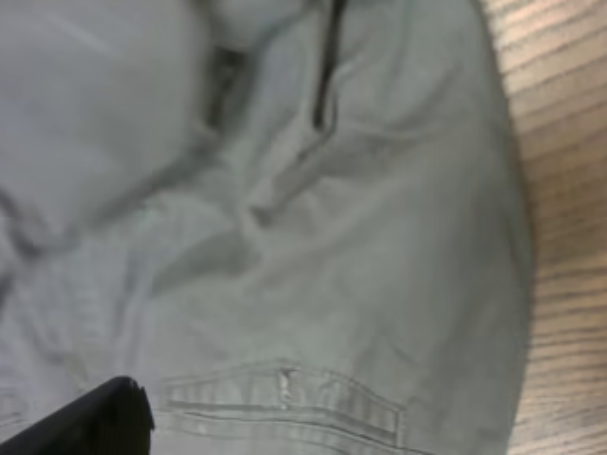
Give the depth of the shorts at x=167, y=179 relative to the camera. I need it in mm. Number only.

335

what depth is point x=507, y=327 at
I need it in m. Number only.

0.278

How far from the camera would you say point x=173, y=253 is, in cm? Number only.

34.1

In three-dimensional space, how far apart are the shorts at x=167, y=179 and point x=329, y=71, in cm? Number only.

10.8

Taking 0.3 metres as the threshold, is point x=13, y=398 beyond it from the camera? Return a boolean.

true

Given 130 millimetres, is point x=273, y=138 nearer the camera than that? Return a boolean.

false

